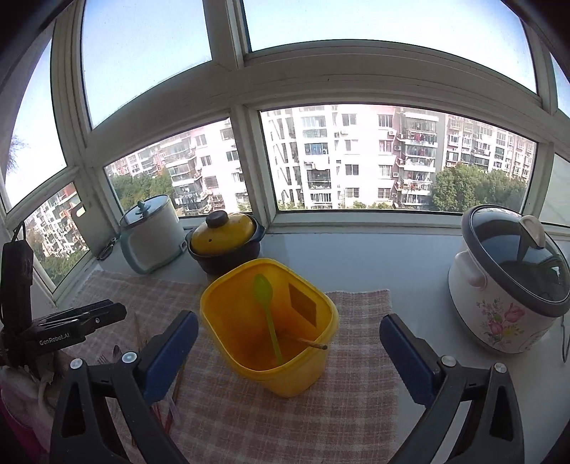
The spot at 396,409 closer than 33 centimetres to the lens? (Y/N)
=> Y.
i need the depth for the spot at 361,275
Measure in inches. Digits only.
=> 16.4
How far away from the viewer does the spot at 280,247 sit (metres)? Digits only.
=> 0.526
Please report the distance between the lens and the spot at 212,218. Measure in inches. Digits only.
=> 17.0
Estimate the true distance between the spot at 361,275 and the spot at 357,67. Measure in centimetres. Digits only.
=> 41.0
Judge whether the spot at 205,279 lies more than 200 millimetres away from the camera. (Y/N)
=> Y.
